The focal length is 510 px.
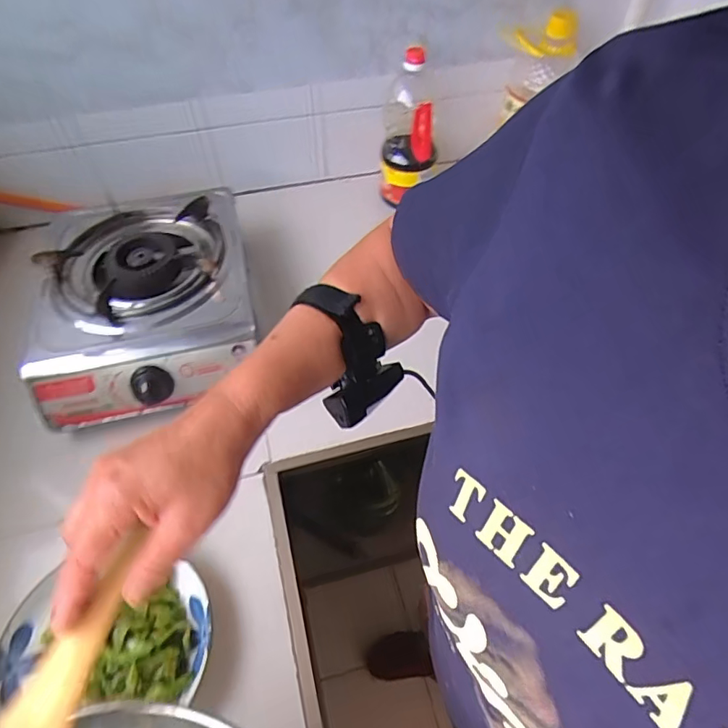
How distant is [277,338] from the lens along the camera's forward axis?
0.360m

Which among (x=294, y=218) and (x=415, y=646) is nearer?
(x=294, y=218)

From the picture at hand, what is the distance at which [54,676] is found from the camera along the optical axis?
292 millimetres

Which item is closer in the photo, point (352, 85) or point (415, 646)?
point (352, 85)

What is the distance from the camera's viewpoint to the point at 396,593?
3.815 feet

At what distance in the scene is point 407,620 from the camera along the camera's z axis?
3.774 feet

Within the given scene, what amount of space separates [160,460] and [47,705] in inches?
5.70

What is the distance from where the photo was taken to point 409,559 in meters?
1.186

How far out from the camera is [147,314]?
25.52 inches

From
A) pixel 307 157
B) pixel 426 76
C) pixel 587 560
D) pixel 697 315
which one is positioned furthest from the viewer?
pixel 307 157

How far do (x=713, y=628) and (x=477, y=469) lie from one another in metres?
0.095

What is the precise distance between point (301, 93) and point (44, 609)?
0.796m

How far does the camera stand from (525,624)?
0.680ft

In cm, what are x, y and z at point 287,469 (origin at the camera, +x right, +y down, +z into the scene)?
(-9.4, 12.9, 63.0)

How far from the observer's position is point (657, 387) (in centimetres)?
16.9

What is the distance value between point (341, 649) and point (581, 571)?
3.564ft

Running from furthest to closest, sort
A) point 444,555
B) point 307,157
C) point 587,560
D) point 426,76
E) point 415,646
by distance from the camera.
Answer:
point 415,646 → point 307,157 → point 426,76 → point 444,555 → point 587,560

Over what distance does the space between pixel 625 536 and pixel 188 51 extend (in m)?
0.879

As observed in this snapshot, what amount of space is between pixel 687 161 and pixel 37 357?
2.221ft

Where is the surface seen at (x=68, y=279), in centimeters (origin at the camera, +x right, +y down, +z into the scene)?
(-42.4, -12.1, 72.9)

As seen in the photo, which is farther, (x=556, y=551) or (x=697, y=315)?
(x=556, y=551)

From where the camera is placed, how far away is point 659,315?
6.70 inches

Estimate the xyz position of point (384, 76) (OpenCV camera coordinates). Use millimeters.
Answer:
(36, -505, 887)
